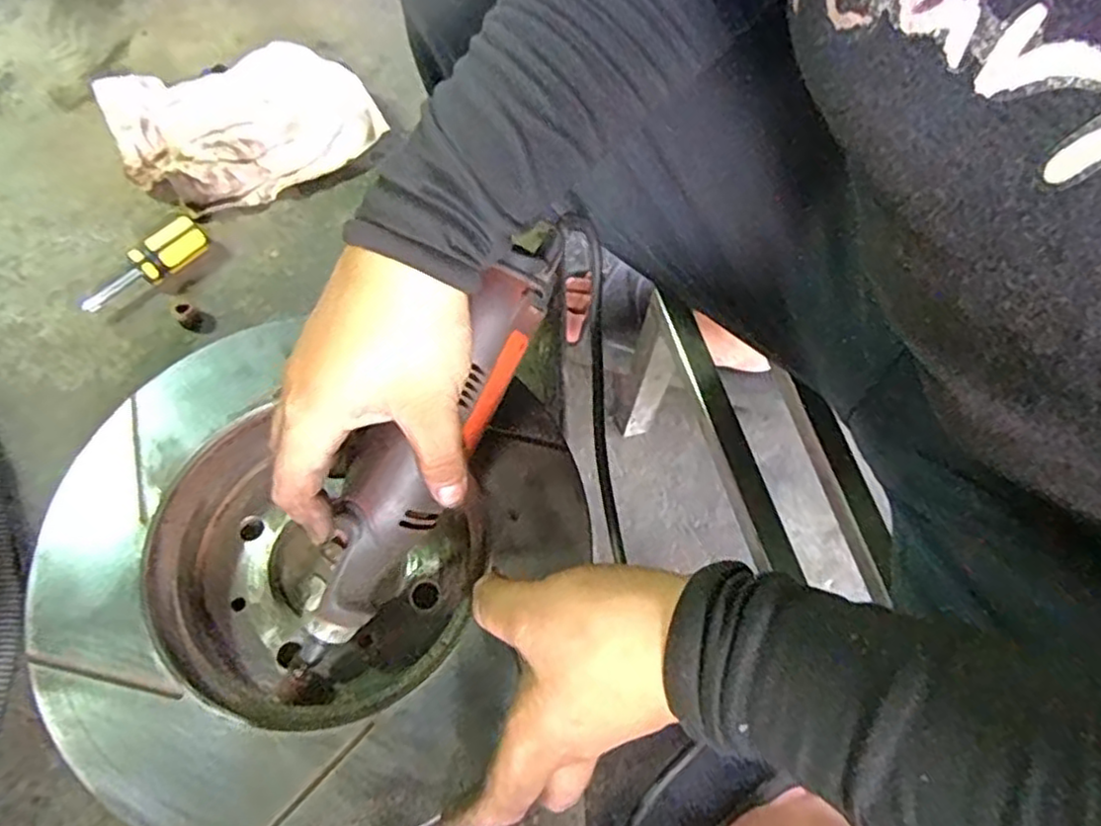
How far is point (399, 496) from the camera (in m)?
0.303
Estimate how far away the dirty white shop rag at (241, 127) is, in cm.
47.2
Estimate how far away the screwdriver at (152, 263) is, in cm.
42.8
